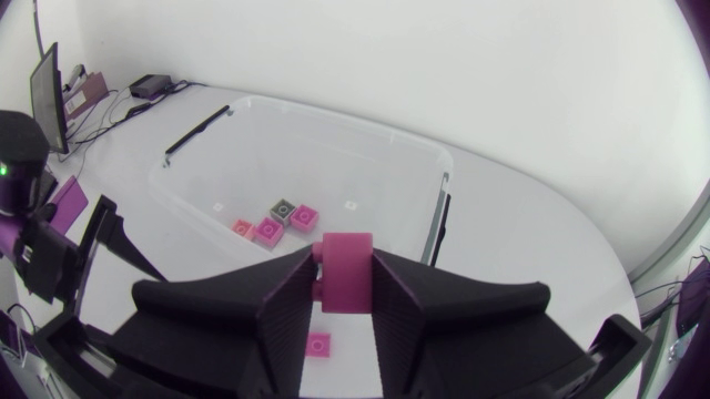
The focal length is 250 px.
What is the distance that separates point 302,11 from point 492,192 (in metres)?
0.574

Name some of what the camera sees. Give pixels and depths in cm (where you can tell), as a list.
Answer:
- table (531, 232): 38.6 cm
- grey brick (282, 208): 37.9 cm
- clear container (345, 122)

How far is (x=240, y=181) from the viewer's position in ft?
1.165

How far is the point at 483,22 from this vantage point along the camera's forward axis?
1.139ft

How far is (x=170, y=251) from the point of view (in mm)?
336

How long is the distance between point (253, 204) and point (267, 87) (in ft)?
1.369

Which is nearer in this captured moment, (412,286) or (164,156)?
(412,286)

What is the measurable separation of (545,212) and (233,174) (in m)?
0.605

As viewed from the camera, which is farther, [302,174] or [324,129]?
[302,174]

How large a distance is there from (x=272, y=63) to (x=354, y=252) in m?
0.655

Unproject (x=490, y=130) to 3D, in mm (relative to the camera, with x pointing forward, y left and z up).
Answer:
(491, -328, 128)

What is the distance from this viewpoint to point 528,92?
1.284 feet

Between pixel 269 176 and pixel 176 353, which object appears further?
pixel 269 176

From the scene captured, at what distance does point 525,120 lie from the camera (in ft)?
1.422

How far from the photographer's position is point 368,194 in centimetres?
33.0

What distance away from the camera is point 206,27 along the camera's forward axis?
0.583 meters

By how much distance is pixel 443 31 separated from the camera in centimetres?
39.7

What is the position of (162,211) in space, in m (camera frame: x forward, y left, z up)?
(0.388, 0.347, -0.046)
